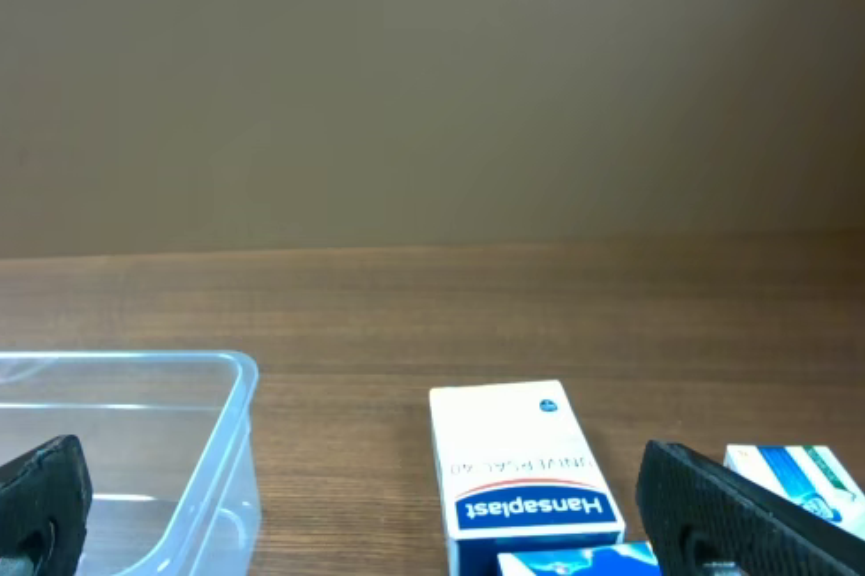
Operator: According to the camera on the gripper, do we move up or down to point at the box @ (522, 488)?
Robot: Down, toward the box @ (522, 488).
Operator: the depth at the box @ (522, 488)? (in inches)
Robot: 11 inches from the camera.
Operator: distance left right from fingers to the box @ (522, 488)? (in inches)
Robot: Best guess: 3 inches to the right.
